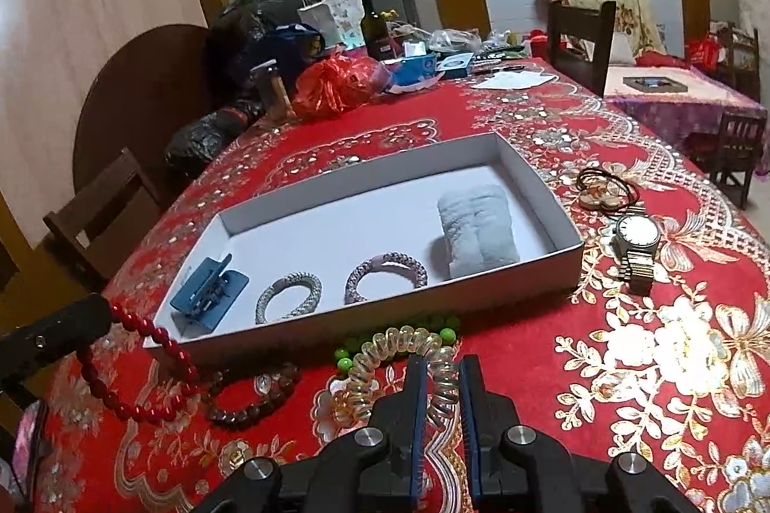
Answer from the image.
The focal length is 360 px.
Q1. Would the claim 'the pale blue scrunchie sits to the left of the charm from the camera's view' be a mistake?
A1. No.

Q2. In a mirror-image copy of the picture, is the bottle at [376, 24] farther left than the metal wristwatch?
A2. No.

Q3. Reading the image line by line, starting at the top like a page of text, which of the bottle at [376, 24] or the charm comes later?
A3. The charm.

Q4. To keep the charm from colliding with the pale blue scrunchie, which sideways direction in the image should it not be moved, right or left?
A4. Left.

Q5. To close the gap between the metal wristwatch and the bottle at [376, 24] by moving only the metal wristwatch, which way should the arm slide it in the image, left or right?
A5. Left.

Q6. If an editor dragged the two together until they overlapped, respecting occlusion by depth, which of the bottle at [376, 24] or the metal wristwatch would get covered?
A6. The bottle.

